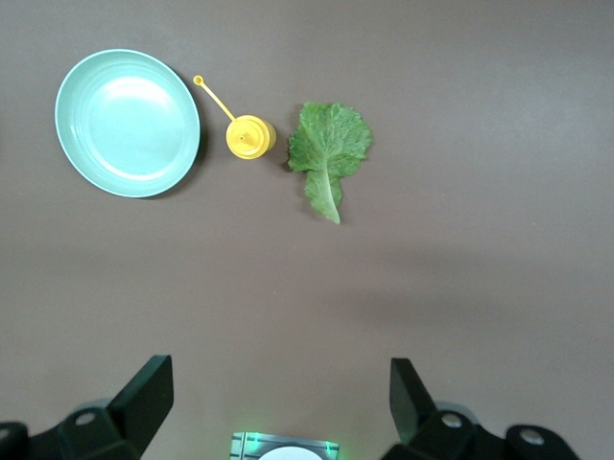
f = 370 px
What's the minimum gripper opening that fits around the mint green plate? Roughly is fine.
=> 0.20 meters.
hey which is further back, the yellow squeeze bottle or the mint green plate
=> The mint green plate.
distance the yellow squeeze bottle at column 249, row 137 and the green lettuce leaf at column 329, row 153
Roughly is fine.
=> 0.16 meters.
